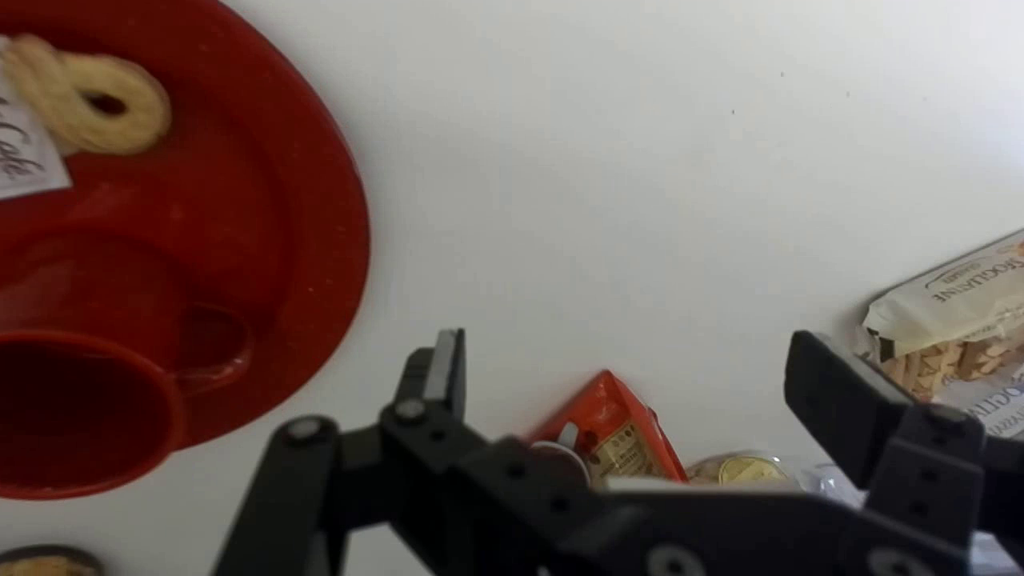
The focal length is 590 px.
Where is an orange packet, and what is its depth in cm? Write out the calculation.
Pixel: (632, 428)
Edges: (591, 473), (652, 410)
Size in pixels = √((652 − 591)² + (473 − 410)²) = 88 px
True size ≈ 6.2 cm
Depth = focal length × true size ÷ size in pixels = 590 × 6.2 ÷ 88 = 41.6 cm
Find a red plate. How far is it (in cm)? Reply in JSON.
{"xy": [336, 241], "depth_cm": 30.4}
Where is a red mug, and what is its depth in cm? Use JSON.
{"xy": [105, 384], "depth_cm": 28.5}
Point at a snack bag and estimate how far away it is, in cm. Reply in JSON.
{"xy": [952, 304], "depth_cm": 45.0}
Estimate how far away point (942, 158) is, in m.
0.415
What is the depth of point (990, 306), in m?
0.447
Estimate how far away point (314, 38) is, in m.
0.263
